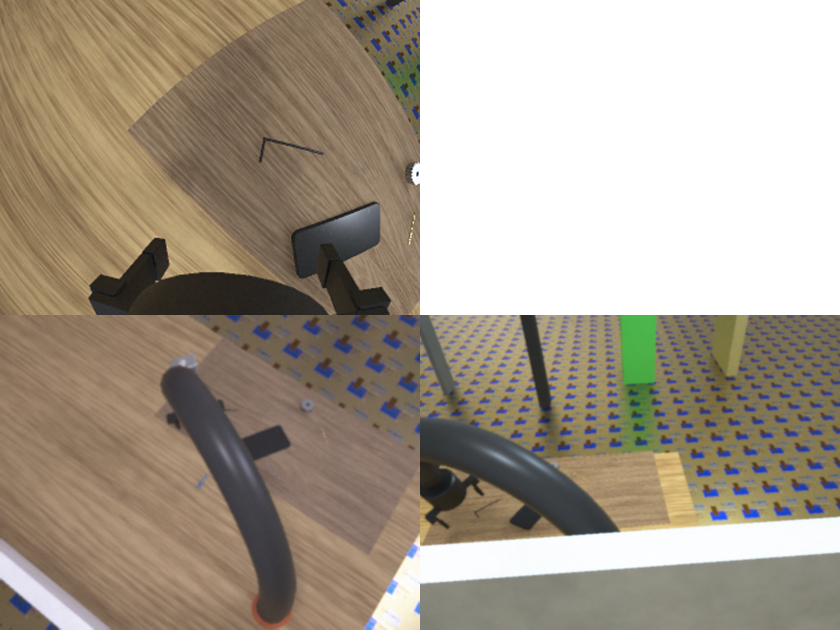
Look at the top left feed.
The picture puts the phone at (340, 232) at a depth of 9 inches.
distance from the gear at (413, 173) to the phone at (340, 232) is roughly 7 inches
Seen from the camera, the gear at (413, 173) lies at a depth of 9 inches.
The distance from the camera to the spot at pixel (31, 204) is 9 inches.
